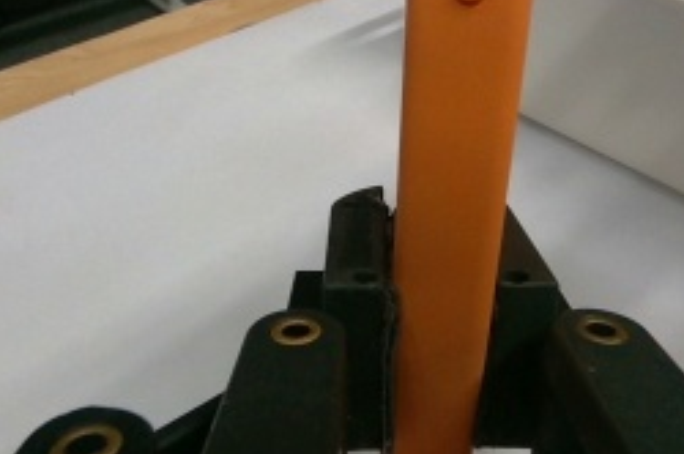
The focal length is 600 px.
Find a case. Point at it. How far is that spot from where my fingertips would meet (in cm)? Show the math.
Where the fingertips would meet: at (409, 258), depth ≈ 11.4 cm
Case: at (455, 138), depth ≈ 6.6 cm
Ahead = object depth − fingertip depth = 6.6 − 11.4 = -4.8 cm
Right of the fingertips ≈ 0.1 cm
Down from the fingertips ≈ -1.7 cm
Distance = √(ahead² + right² + down²) = √((-4.8)² + 0.1² + (-1.7)²) = 5.1 cm
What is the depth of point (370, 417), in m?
0.081
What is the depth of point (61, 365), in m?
0.227
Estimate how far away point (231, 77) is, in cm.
38.0
